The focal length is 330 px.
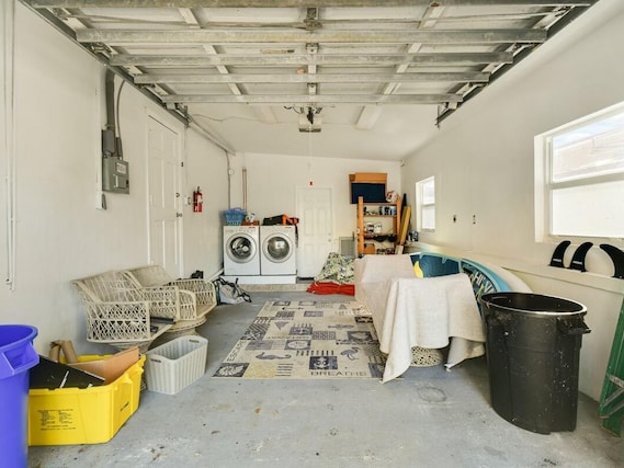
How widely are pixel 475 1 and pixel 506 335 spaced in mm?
1794

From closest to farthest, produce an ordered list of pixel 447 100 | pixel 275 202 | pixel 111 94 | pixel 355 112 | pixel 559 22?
pixel 559 22, pixel 111 94, pixel 447 100, pixel 355 112, pixel 275 202

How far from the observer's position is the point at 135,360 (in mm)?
1894

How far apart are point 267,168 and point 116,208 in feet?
12.8

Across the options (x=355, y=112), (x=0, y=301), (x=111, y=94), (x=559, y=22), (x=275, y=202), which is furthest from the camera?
(x=275, y=202)

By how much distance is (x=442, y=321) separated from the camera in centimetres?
220

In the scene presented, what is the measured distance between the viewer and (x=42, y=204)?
198 cm

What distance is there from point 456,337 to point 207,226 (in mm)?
3890

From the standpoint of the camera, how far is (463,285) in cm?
221

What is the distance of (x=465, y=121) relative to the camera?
3.75 m

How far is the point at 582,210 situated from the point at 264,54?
2501 mm

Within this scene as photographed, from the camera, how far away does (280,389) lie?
2180 mm

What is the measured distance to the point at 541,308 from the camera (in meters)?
2.02

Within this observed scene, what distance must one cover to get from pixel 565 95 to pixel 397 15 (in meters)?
1.31

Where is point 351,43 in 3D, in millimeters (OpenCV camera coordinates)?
(264, -1284, 2205)

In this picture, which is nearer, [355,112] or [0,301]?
[0,301]

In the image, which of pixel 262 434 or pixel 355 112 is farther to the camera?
pixel 355 112

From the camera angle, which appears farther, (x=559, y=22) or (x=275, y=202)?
(x=275, y=202)

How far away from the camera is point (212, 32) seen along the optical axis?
2037 mm

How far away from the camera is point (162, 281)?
3.13 m

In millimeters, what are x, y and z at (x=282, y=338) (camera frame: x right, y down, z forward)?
(-286, 998, 3120)

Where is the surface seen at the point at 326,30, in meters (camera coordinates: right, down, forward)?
(0.09, -1.28, 2.05)

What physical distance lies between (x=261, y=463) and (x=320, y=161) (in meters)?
5.52
